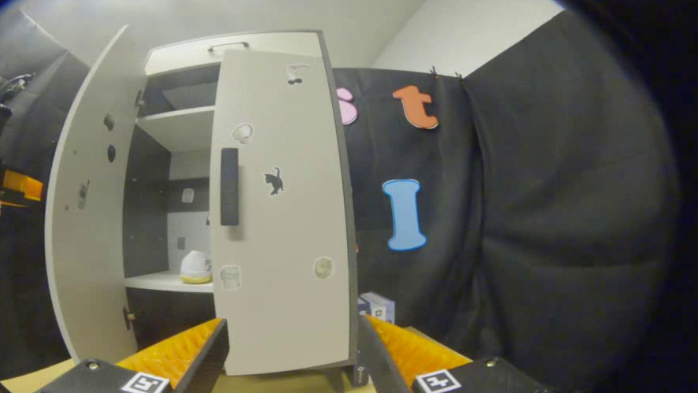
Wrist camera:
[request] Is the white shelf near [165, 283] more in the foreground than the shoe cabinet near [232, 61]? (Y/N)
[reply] Y
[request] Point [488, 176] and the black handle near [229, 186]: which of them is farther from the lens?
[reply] point [488, 176]
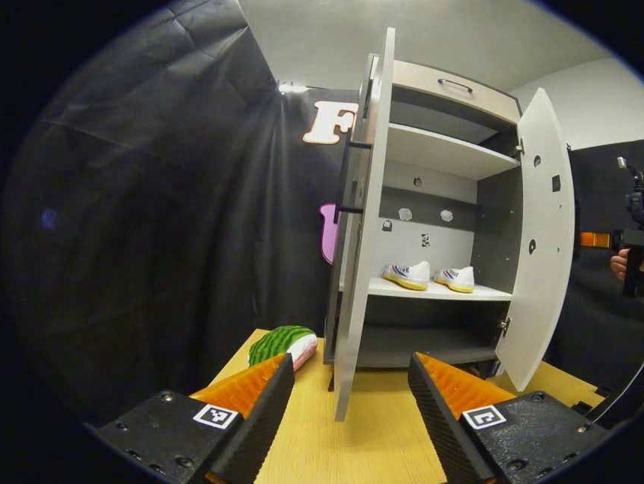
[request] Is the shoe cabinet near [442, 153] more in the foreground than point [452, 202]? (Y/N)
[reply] Y
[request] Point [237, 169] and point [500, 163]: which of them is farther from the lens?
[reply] point [237, 169]
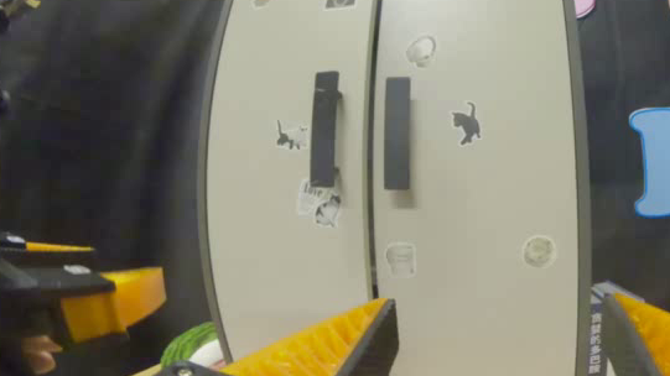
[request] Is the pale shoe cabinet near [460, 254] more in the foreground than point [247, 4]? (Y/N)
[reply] Y
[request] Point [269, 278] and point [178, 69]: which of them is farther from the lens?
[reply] point [178, 69]
